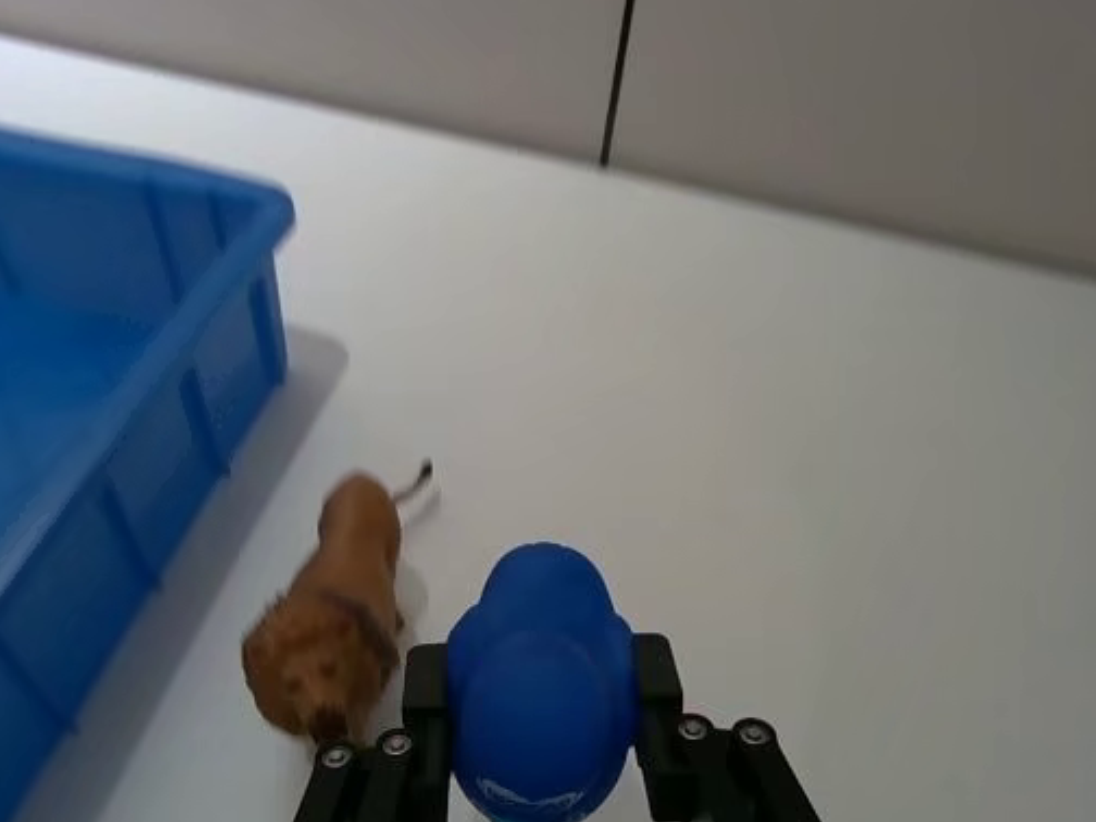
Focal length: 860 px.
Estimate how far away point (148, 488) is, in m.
0.244
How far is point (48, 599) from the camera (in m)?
0.206
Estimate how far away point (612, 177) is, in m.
0.435
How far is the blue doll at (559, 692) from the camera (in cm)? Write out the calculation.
Physical size ≈ 3.4 cm
Endpoints: (451, 700), (635, 688)
Size in the image = √((635 - 451)² + (700 - 688)²) = 184 px
Distance from the camera = focal length · physical size / size in the image = 860 · 3.4 / 184 = 15.9 cm
